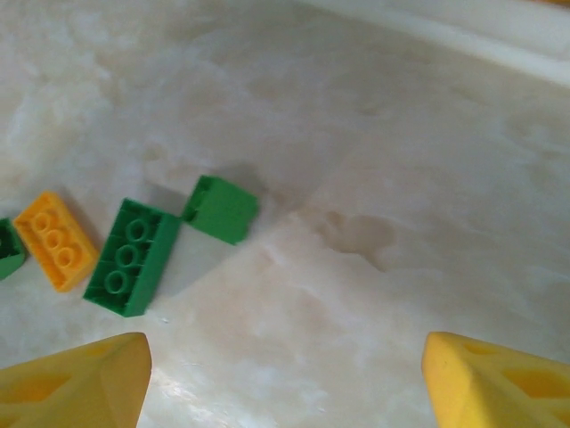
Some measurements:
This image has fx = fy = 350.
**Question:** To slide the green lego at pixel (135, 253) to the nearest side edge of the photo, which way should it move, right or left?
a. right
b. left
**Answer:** b

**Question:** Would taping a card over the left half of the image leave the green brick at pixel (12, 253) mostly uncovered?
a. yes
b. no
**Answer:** b

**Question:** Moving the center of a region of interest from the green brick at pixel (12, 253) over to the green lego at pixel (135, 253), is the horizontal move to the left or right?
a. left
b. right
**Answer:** b

